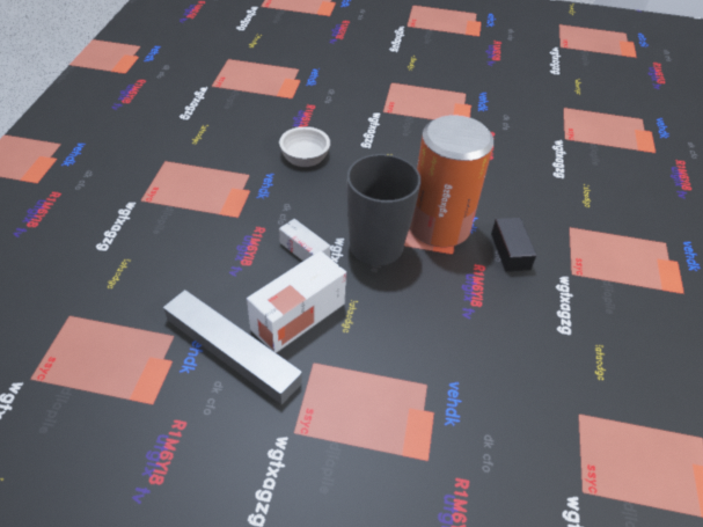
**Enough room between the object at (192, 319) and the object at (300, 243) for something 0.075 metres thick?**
yes

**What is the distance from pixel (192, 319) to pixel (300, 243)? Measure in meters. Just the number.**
0.130

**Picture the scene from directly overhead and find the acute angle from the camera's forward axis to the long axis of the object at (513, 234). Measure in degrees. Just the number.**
10

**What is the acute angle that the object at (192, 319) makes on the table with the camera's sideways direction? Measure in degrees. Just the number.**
37

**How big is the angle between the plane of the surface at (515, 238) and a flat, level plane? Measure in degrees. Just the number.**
0

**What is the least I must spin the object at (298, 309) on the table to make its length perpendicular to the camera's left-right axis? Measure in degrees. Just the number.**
43

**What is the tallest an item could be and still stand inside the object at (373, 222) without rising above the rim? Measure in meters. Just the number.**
0.083

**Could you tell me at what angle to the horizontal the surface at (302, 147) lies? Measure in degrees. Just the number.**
2

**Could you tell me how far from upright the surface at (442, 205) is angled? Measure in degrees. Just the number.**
0

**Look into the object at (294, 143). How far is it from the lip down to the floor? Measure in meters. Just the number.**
0.016

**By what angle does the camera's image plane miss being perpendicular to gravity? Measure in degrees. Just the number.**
42

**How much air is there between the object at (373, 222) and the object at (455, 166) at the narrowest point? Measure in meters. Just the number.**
0.007

